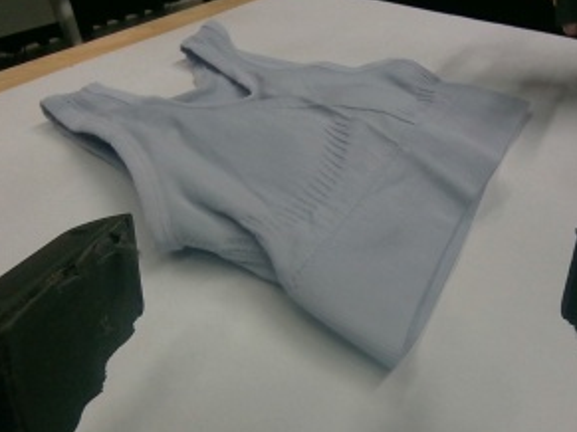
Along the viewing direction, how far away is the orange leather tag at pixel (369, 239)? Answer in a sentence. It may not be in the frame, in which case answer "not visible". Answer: not visible
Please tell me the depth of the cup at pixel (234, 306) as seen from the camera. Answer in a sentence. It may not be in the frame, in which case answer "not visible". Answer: not visible
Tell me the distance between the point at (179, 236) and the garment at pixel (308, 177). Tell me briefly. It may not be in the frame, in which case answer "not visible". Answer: About 0.080 metres, straight-line.
